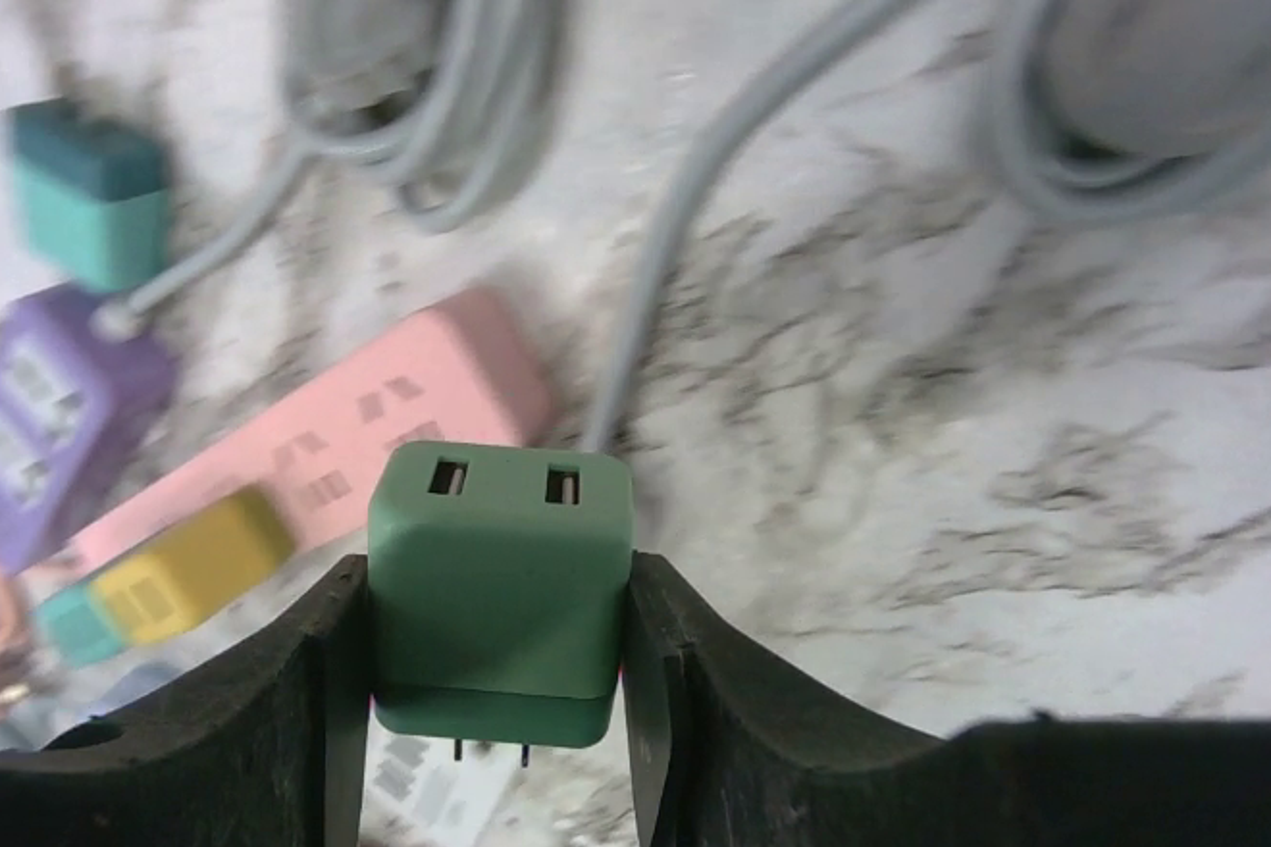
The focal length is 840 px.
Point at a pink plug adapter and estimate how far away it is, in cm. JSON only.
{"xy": [443, 380], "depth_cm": 20.8}
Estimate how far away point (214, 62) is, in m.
0.232
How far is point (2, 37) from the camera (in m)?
0.267
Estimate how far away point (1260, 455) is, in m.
0.158
